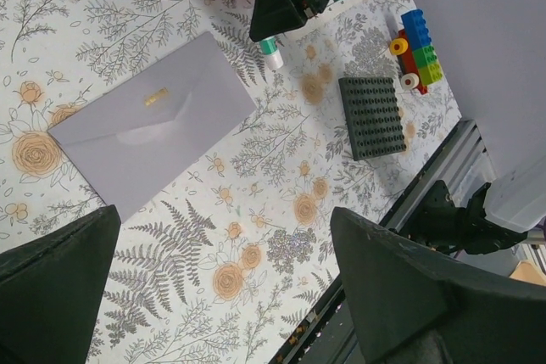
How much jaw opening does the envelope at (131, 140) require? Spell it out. eleven centimetres
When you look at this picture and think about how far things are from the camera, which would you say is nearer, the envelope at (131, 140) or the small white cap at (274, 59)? the envelope
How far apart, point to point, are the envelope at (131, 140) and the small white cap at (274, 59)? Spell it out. twenty-two centimetres
